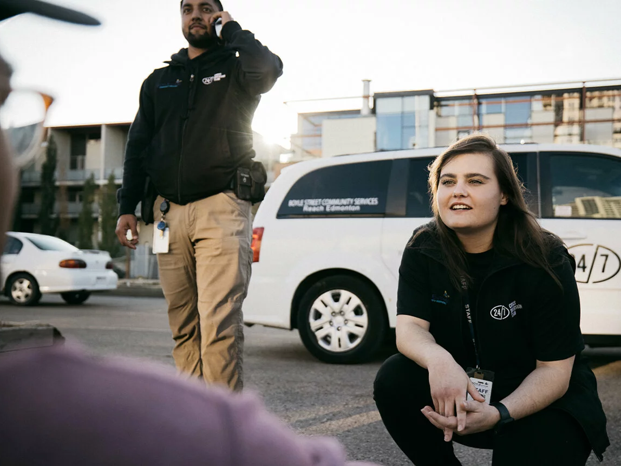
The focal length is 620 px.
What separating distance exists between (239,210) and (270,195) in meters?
2.76

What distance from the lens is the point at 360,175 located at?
5233mm

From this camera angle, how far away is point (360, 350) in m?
4.85

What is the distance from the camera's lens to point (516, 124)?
23.0 m

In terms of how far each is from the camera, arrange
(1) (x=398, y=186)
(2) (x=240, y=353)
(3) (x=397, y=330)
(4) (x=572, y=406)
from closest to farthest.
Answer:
(4) (x=572, y=406) → (3) (x=397, y=330) → (2) (x=240, y=353) → (1) (x=398, y=186)

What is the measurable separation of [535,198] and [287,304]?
2138 millimetres

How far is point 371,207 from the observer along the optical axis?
5090 mm

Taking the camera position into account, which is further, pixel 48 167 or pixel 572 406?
pixel 572 406

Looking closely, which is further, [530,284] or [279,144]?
[279,144]

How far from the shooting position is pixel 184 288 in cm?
267

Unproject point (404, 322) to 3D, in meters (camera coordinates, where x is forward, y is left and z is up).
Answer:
(2.08, -0.32, -0.30)

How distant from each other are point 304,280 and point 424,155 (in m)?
1.43

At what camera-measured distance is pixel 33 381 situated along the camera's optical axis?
14.7 inches

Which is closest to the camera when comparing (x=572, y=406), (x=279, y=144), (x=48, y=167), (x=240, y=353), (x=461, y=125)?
(x=48, y=167)

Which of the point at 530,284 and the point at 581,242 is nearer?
the point at 530,284

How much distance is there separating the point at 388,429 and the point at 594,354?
4205 millimetres

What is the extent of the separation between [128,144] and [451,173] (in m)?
1.36

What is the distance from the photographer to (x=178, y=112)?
8.57ft

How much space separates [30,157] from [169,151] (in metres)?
2.20

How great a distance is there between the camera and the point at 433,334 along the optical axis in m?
2.11

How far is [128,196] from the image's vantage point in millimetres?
2740

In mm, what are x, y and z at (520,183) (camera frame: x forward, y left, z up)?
(2222, -769, 180)

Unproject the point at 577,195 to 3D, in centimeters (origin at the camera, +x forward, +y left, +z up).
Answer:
(463, -205, 29)
